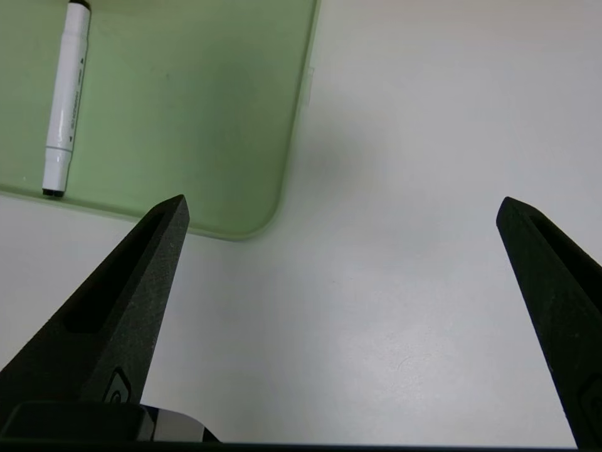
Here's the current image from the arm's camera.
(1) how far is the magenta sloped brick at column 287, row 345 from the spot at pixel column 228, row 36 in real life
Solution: This image doesn't seem to have a magenta sloped brick in it.
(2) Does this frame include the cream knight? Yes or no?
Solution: no
(3) Tell me the distance between the spot at pixel column 420, row 371 and the spot at pixel column 279, row 403.
Solution: Approximately 0.110 m.
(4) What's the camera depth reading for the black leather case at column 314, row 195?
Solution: I can't spot any black leather case.
(5) How far away does the tray at column 253, row 126 sit from the point where this was shot?
Solution: Depth: 0.315 m.
(6) Estimate the camera's range to the spot at pixel column 146, row 22.
Solution: Its depth is about 0.322 m.
